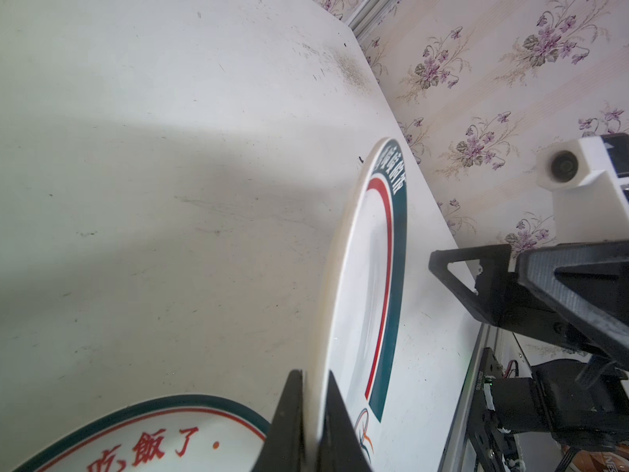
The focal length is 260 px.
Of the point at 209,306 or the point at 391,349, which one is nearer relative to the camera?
the point at 209,306

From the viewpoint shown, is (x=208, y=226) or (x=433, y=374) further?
(x=433, y=374)

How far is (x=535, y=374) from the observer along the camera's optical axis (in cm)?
37.9

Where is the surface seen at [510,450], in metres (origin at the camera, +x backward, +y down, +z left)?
(-0.377, 0.281, -0.275)

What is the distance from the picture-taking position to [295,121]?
1.088 feet

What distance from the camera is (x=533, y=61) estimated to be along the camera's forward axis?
1.776 ft

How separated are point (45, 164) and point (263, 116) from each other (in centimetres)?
19.4

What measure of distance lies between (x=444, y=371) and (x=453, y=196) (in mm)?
452

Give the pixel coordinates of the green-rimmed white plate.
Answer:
(365, 286)

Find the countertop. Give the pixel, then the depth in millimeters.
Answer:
[144,164], 181 millimeters

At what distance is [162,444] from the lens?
13.1 centimetres

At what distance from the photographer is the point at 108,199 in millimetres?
159

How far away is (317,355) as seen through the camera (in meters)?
0.067

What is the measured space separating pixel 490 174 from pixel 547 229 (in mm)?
162

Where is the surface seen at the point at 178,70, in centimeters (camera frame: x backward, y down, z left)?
(-22.9, -13.6, 12.0)

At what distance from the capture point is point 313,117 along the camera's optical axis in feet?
1.203

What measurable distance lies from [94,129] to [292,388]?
7.52 inches

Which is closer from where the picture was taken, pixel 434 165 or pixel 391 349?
pixel 391 349

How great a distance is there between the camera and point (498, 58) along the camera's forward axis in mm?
573
